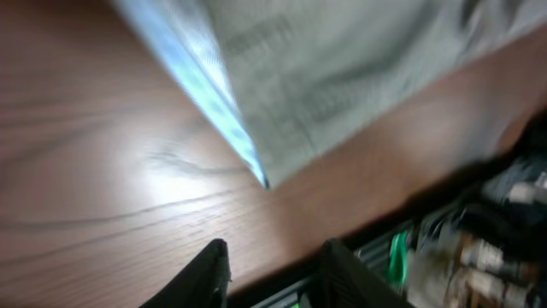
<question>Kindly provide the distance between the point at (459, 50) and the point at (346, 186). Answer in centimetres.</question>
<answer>~18.1 cm</answer>
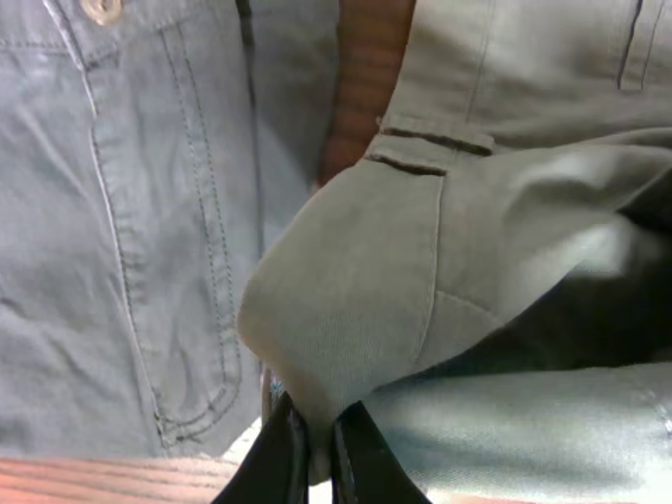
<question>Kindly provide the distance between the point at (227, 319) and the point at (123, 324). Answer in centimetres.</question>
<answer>~4.3 cm</answer>
